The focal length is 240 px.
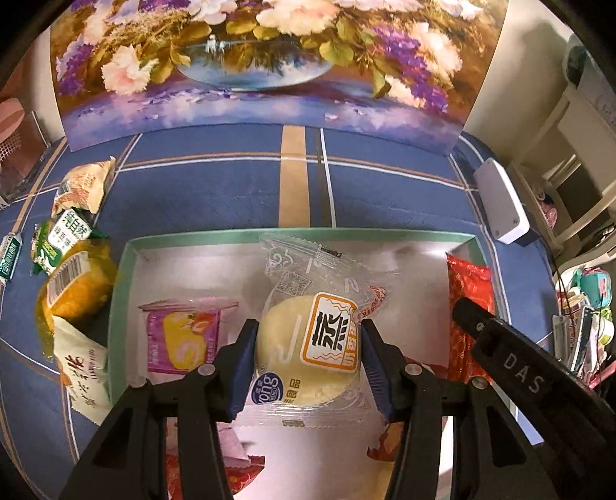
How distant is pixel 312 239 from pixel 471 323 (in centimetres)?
11.8

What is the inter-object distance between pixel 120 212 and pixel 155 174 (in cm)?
5.4

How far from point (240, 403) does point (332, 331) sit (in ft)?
0.148

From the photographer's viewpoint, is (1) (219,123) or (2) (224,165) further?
(1) (219,123)

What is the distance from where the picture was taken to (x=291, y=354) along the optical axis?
0.088 metres

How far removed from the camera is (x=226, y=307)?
135mm

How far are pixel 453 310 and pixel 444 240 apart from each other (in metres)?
0.076

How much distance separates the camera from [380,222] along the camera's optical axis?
0.668 feet

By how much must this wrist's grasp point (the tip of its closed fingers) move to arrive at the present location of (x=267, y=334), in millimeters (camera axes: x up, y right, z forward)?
(5, -16, -37)

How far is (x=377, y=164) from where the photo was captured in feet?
0.778

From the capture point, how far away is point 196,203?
18.5 cm

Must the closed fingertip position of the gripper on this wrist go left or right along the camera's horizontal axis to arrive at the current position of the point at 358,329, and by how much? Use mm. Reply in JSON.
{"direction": "right", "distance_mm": 22}

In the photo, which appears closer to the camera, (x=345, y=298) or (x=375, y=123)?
(x=345, y=298)

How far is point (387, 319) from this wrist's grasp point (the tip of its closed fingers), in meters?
0.070

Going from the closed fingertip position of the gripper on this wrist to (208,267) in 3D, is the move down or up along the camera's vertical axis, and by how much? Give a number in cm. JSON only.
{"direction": "up", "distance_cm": 3.2}

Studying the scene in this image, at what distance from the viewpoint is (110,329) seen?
0.106 metres

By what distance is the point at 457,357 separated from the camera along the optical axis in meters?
0.122

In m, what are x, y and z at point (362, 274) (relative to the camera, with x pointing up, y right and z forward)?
(-0.006, 0.028, 0.117)

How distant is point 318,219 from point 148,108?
25.4 centimetres

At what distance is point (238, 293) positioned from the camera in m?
0.157

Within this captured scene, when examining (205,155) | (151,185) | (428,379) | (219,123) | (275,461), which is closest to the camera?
(428,379)

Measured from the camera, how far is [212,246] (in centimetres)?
15.3

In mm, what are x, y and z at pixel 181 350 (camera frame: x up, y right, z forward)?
(-45, -66, 105)

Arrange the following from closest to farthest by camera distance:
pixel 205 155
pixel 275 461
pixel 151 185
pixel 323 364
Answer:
pixel 323 364
pixel 275 461
pixel 151 185
pixel 205 155

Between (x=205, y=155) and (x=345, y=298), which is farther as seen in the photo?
(x=205, y=155)

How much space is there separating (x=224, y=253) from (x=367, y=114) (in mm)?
227

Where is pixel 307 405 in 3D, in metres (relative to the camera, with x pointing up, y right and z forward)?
(-0.060, 0.000, 0.087)
